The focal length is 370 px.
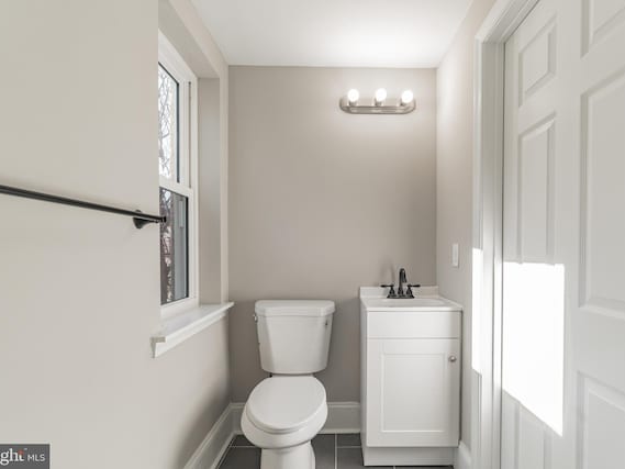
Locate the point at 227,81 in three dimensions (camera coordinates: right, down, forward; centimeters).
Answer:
(-54, -98, 241)

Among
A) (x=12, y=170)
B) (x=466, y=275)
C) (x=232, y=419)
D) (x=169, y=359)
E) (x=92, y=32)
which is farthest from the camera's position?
(x=232, y=419)

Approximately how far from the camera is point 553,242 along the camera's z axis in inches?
48.1

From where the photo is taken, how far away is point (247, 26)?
1.99 metres

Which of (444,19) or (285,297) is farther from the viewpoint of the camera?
(285,297)

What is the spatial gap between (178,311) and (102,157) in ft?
3.55

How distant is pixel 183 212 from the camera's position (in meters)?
2.15

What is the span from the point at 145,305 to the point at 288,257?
118 centimetres

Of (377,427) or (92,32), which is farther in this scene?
(377,427)

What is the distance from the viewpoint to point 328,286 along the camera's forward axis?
2406mm

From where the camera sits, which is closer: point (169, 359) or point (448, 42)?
point (169, 359)

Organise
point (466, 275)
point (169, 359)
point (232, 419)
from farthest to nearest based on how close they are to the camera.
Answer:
point (232, 419), point (466, 275), point (169, 359)

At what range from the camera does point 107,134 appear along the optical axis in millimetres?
1093

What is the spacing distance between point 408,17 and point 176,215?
1.58 m

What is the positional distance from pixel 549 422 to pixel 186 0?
2.23 metres

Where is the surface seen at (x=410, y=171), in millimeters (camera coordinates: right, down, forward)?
(631, -403, 2388)

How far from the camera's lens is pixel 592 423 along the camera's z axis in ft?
3.36

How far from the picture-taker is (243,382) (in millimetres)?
2435

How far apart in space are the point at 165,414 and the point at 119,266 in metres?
0.68

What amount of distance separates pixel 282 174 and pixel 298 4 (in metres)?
0.95

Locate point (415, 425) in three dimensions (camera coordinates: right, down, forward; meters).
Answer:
(0.53, 0.99, 1.91)

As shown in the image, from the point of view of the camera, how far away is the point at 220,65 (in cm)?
224

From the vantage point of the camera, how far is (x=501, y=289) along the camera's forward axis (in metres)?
1.60
